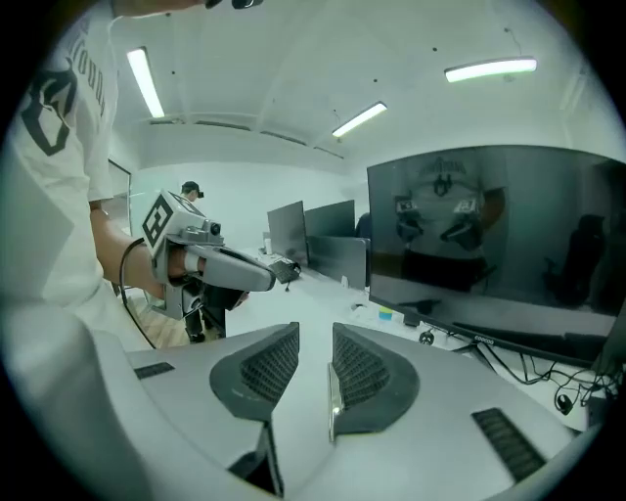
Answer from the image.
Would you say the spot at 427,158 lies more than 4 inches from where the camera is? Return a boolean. True
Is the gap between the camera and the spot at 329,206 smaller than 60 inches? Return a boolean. True
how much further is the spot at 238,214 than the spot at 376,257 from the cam Approx. 94.4 inches
